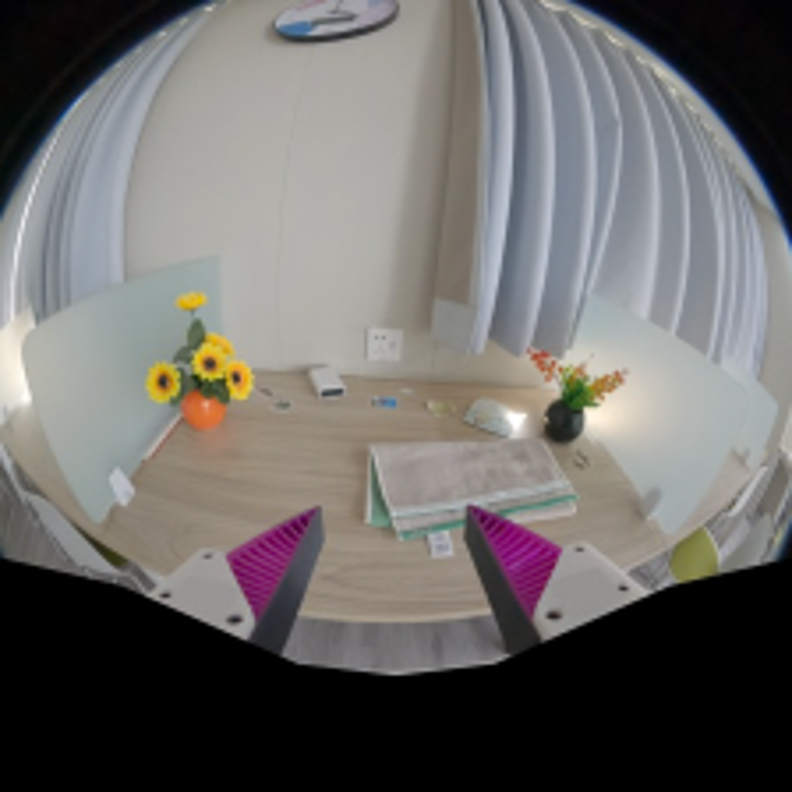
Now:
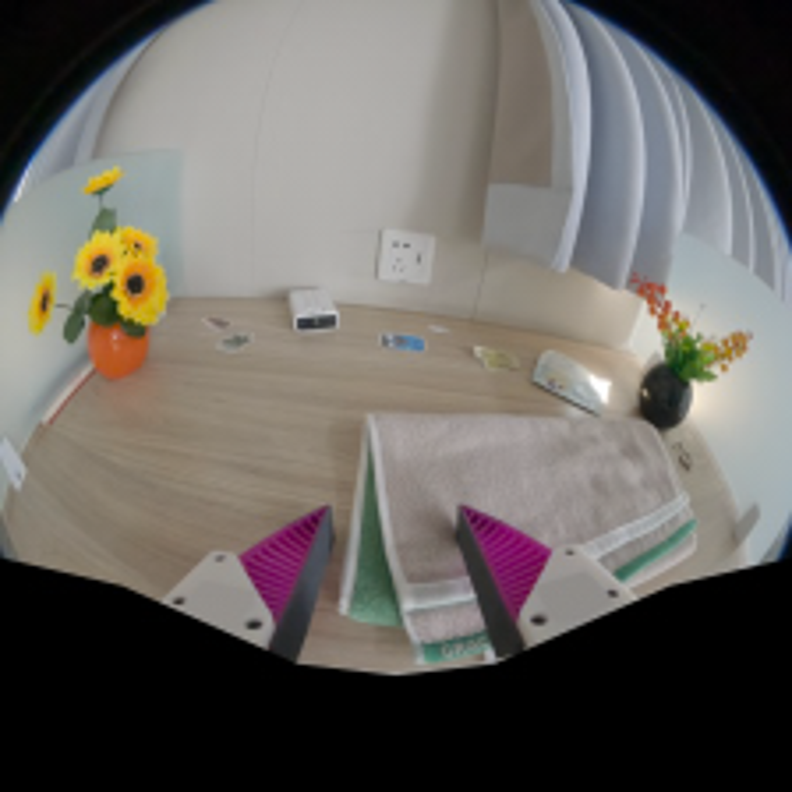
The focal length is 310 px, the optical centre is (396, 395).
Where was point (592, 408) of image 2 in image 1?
[503, 433]
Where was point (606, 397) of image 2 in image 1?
[518, 425]
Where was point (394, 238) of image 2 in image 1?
[375, 333]
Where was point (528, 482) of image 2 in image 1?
[448, 471]
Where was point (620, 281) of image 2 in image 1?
[522, 351]
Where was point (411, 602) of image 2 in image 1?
[394, 513]
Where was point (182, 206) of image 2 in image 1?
[222, 300]
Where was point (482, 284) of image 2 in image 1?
[435, 358]
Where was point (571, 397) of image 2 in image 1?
[488, 428]
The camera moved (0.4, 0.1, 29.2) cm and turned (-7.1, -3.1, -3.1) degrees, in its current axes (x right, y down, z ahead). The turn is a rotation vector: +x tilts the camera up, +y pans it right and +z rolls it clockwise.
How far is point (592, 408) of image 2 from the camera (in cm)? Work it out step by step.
Same point in image 1: (503, 433)
Lens distortion: too large to triangulate
Depth by eye ≈ 35.7 cm
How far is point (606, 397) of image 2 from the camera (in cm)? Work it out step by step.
Same point in image 1: (518, 425)
Lens distortion: too large to triangulate
Depth by eye ≈ 39.1 cm
